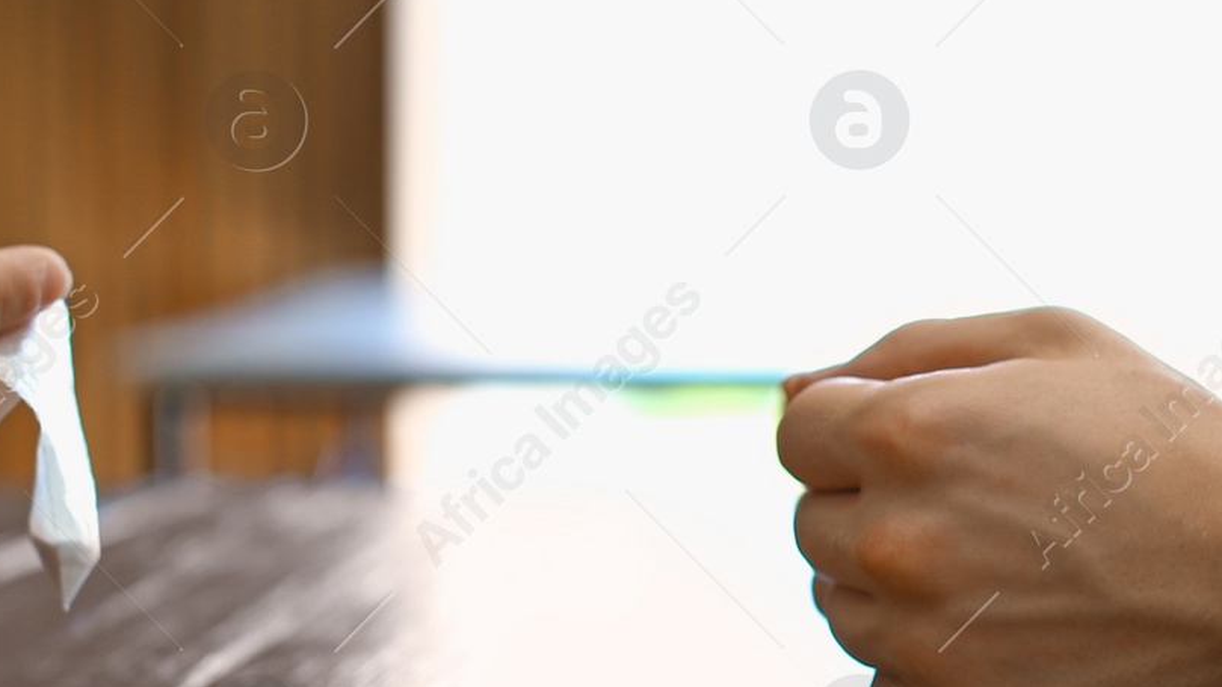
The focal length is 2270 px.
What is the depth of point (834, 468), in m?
0.488
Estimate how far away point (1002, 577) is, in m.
0.458
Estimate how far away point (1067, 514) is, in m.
0.457
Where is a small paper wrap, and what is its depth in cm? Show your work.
Location: (58, 440)
Edge pixels: (26, 323), (70, 609)
Size in pixels = sqrt((70 - 26)^2 + (609 - 323)^2) = 289 px
Real size ≈ 6.0 cm
Distance = focal length * real size / size in pixels = 2270 * 6.0 / 289 = 47.1 cm
